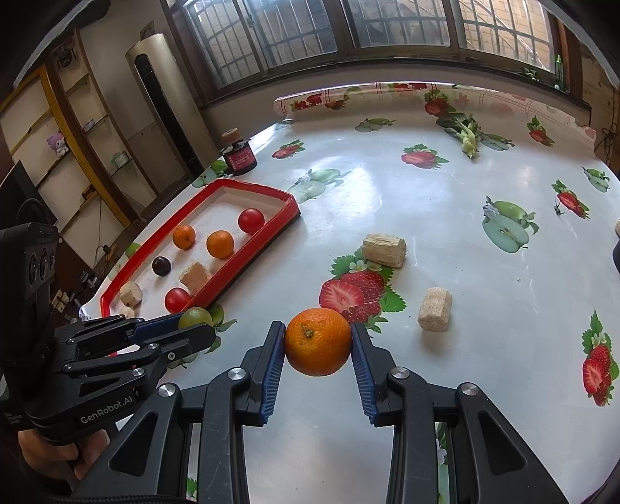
The actual distance between the desk at 446,216 and the orange at 318,341 is close to eight inches.
When the orange at 318,341 and the desk at 446,216 are compared by camera distance, the farther is the desk.
The scene depth at pixel 419,208 is ten inches.
Between pixel 321,107 and pixel 498,315, the one that comes first in depth is pixel 498,315.
In camera coordinates, pixel 297,309 has a depth of eight inches.
Looking through the camera, pixel 500,365 is about five inches away.
